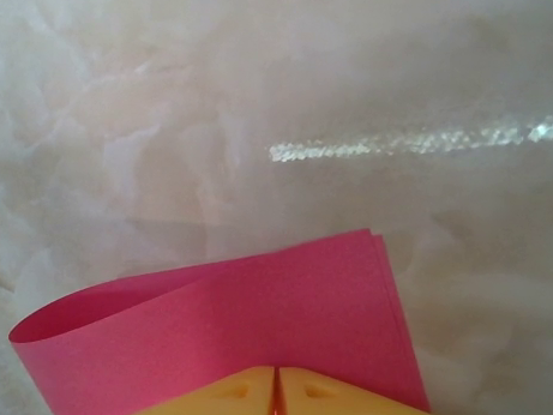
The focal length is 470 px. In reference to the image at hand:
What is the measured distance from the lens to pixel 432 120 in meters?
0.07

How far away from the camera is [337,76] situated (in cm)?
7.3

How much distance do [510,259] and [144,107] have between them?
7.4cm

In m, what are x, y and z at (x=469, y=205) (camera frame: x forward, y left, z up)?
(0.066, -0.027, 0.000)

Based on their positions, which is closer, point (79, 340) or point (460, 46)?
point (460, 46)

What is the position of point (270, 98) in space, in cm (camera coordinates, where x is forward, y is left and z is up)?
(8.1, 0.1, 1.9)

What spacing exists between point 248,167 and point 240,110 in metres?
0.01

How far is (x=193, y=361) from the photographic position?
0.319ft

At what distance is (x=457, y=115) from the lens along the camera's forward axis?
6.4 centimetres

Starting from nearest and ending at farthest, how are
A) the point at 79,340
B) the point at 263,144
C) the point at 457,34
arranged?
the point at 457,34, the point at 263,144, the point at 79,340

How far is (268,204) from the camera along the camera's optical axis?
8.6cm

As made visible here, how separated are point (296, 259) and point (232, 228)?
0.053 ft

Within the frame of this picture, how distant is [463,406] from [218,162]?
5.9cm

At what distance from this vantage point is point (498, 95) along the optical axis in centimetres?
6.1

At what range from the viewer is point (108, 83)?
0.10 m

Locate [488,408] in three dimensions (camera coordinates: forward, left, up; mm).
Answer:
(71, -32, -31)

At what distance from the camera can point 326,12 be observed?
0.07 metres

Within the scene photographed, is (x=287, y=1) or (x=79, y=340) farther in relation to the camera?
(x=79, y=340)

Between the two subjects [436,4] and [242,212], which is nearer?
[436,4]

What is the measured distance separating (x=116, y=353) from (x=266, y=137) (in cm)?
6.0

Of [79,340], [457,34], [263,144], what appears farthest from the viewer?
[79,340]

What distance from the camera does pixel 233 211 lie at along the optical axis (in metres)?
0.09

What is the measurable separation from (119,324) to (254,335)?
3.2 centimetres
